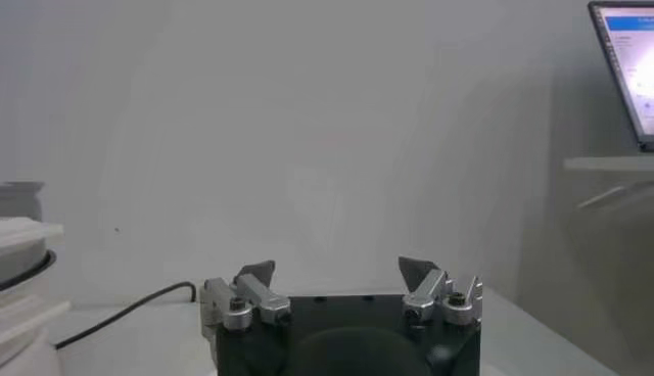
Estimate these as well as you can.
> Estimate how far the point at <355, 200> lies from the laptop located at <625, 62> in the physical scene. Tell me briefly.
roughly 44.2 centimetres
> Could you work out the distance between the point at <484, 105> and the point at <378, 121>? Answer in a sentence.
It's about 18.5 centimetres.
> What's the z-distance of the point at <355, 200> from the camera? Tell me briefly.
Close to 57.2 centimetres.
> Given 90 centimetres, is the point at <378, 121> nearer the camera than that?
Yes.
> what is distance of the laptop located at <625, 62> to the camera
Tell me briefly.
48.5 centimetres.
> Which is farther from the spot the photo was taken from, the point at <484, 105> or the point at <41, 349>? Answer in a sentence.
The point at <484, 105> is further.
